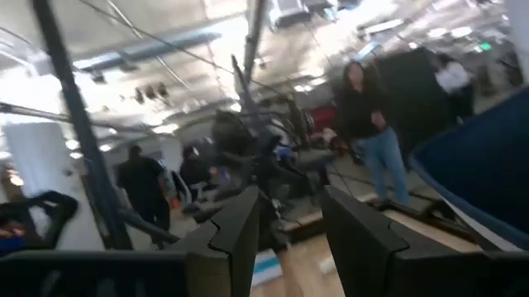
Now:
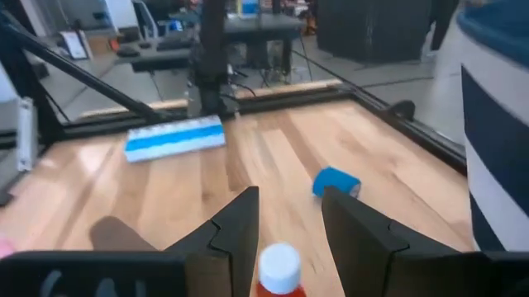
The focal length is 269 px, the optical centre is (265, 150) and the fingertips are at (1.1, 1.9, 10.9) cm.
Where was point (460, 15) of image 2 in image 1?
[413, 155]
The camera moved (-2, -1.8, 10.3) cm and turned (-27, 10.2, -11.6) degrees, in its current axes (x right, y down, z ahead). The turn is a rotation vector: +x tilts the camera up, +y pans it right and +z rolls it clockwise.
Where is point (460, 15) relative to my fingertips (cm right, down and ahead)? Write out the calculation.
In image 1: (413, 155)
Lens distortion: small
Corrected for the turn = (413, 155) rotated by (27, -10.2, 11.6) degrees = (373, 52)
Disparity in x = 373 − 460 = -87 px
Pixels from centre = 373 − 265 = 108 px
Depth = (focal length × move right − pixels from centre × move ahead) / disparity = (269 × (-2) − 108 × 10.3) / (-87) = (-538 − 1112.4) / (-87) = -1650.4 / (-87) = 19.0 cm
Right of the camera ≈ 13.9 cm
Down from the camera ≈ -9.7 cm
Offset = (right, down, depth) − fingertips = (13.9, -9.7, 19.0) − (1.1, 1.9, 10.9) = (12.8, -11.6, 8.1) cm
Between the fingers? no
